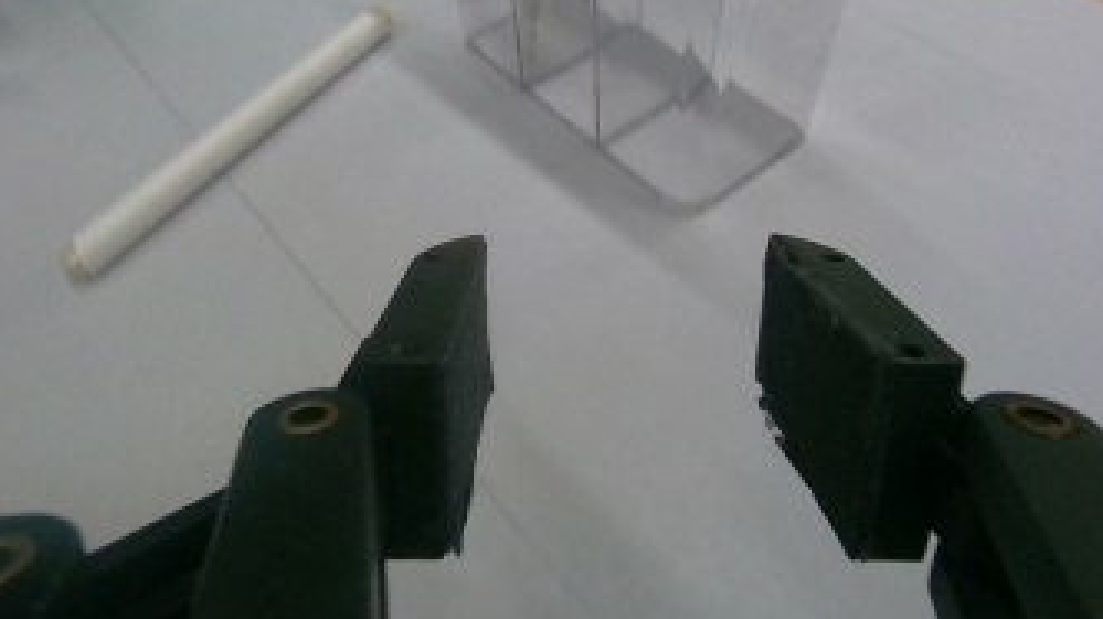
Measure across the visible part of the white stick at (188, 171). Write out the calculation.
True span ≈ 14.3 cm
Edge pixels: (67, 269), (385, 15)
Span in the image = √((385 - 67)² + (269 - 15)²) = 407 px
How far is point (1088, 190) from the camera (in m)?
0.221
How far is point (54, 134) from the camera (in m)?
0.263
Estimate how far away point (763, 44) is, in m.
0.183
